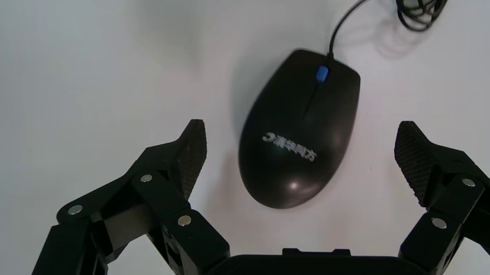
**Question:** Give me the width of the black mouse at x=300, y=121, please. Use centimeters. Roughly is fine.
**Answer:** 6 cm

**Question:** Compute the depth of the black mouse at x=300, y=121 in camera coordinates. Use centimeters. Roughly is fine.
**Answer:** Roughly 16 cm from the viewpoint.

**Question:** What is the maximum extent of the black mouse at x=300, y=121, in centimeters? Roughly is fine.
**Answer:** Approximately 10 cm.

